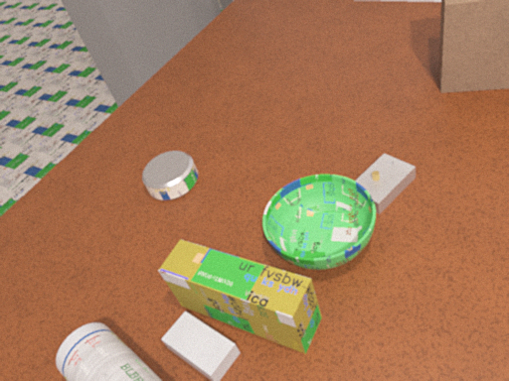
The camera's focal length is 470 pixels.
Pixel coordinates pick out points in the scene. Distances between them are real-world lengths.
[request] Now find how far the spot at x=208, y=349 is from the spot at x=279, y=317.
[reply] 4.0 in
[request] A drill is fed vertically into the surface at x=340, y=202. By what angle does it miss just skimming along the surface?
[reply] 37°
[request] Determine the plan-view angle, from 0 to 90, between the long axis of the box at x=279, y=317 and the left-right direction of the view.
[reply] 28°
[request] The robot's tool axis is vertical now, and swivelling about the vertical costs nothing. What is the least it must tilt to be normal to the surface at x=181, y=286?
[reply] 90°
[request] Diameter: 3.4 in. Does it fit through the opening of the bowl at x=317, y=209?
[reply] Yes
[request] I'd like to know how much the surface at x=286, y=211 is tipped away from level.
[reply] 59°
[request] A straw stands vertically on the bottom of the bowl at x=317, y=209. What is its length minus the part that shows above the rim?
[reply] 1.9 in
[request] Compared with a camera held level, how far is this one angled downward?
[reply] 44°
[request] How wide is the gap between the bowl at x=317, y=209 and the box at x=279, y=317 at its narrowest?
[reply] 1.4 in
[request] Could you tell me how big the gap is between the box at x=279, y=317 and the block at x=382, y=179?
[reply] 6.5 in
